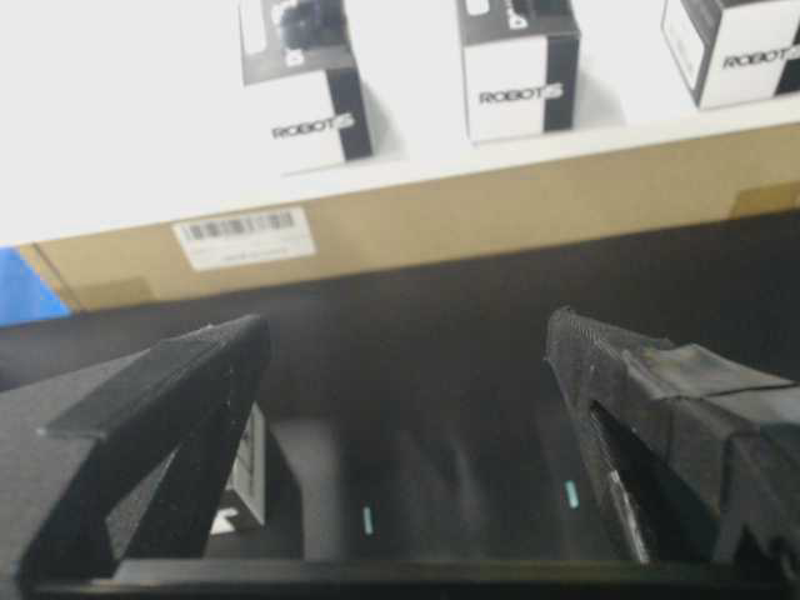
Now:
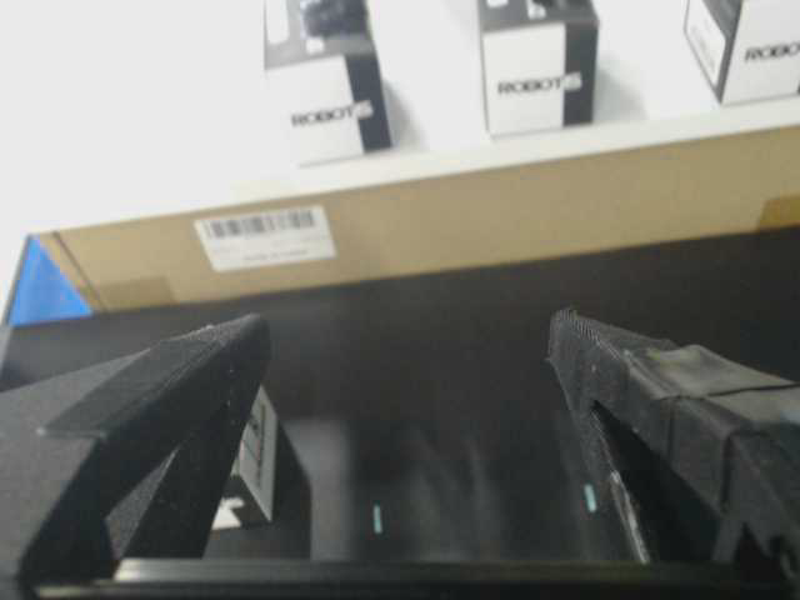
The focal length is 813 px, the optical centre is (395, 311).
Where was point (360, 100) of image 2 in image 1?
[341, 112]
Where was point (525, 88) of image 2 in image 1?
[506, 97]
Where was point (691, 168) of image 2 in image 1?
[668, 164]
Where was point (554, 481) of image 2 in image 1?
[537, 478]
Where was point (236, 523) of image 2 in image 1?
[231, 528]
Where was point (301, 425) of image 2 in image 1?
[290, 427]
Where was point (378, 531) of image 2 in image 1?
[368, 532]
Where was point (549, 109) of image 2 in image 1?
[530, 116]
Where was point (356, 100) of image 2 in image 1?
[337, 113]
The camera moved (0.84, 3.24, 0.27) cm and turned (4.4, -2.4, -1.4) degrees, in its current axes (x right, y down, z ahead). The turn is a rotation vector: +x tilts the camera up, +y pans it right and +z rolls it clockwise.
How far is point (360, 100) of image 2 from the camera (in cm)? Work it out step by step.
Match in image 1: (341, 112)
Lens distortion: small
With the camera's turn undone = (341, 112) rotated by (-4.4, 2.4, 1.4) degrees = (380, 177)
Parallax in y = 177 - 100 = 77 px
Pixels from centre = 177 - 311 = -134 px
Depth = (focal length × move down - pixels from centre × move ahead) / parallax = (813 × 3.24 - (-134) × 0.27) / 77 = (2634.12 - (-36.18)) / 77 = 2670.3 / 77 = 34.7 cm
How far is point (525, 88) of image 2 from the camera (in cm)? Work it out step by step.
Match in image 1: (506, 97)
Lens distortion: small
With the camera's turn undone = (506, 97) rotated by (-4.4, 2.4, 1.4) degrees = (543, 165)
Parallax in y = 165 - 88 = 77 px
Pixels from centre = 165 - 311 = -146 px
Depth = (focal length × move down - pixels from centre × move ahead) / parallax = (813 × 3.24 - (-146) × 0.27) / 77 = (2634.12 - (-39.42)) / 77 = 2673.54 / 77 = 34.7 cm
